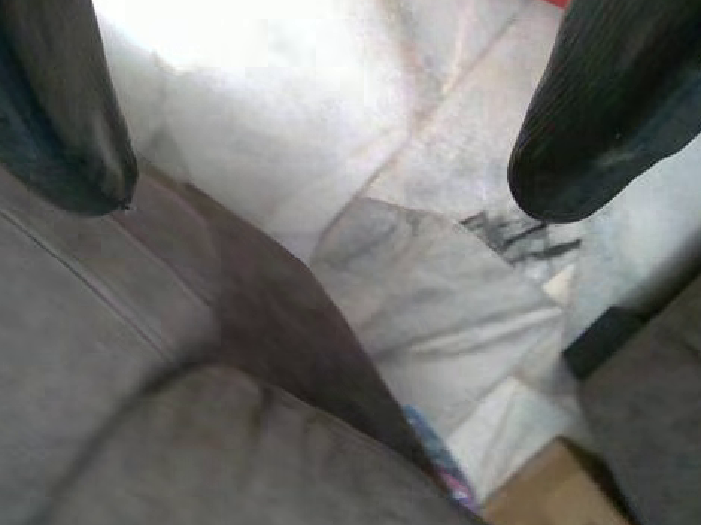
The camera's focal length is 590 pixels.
Point column 378, row 57: less than 100cm from camera? Write 1 for yes and 0 for no.
1
Farther one, point column 102, row 455 or point column 307, row 327?
point column 307, row 327
How much farther from the viewer is point column 404, row 41 than point column 32, row 457, in centimetres? Number only.
38.2
